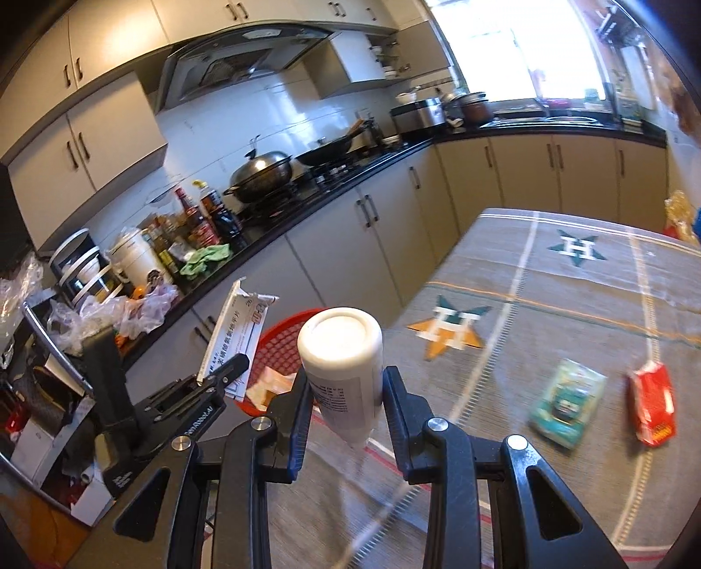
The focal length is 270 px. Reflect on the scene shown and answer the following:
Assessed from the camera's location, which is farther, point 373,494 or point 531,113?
point 531,113

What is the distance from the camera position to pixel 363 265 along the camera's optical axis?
1149mm

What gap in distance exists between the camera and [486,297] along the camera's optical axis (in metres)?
0.320

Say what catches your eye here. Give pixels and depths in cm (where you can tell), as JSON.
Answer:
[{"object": "red wrapper", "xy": [653, 404]}, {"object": "basket", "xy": [280, 345], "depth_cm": 46.7}, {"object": "grey star-patterned tablecloth", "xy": [547, 298], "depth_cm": 27.2}, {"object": "white plastic bottle", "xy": [344, 363], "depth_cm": 8.0}, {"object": "green packet", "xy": [567, 402]}]

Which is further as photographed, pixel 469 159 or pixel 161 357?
pixel 469 159

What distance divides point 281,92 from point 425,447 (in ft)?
5.817

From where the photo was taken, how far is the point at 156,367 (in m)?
0.645

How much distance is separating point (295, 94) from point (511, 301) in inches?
66.62

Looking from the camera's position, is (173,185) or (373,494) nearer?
(373,494)

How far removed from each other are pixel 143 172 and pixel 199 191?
0.299m

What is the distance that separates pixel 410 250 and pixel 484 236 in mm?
944

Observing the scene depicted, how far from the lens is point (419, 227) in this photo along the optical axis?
138.2cm

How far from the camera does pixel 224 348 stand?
0.237 m

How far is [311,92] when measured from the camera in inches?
52.45

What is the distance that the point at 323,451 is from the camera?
0.797ft

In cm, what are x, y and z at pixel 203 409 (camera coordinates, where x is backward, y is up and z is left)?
(-16.6, -7.9, 10.4)

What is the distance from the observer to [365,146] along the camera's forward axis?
165.4cm

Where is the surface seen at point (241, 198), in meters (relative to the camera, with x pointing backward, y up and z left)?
(-1.037, 0.446, 0.451)
